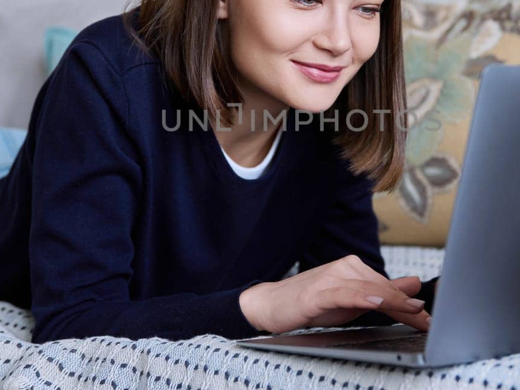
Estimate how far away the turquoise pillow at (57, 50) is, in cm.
170.6
